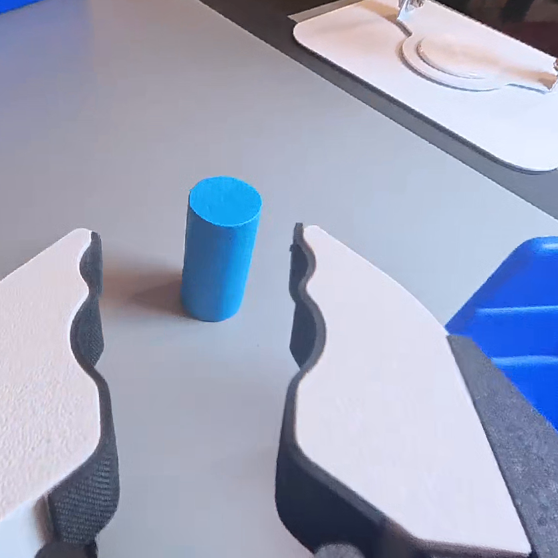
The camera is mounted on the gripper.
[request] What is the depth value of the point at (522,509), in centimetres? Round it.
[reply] Its depth is about 7 centimetres.
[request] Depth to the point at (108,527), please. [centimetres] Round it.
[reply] Depth: 18 centimetres.
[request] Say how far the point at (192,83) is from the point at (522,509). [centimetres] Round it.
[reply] 36 centimetres
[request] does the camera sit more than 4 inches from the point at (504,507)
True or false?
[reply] false
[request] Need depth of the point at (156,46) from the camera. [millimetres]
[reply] Maybe 399 millimetres.
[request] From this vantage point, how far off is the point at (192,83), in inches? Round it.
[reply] It's about 15 inches away.
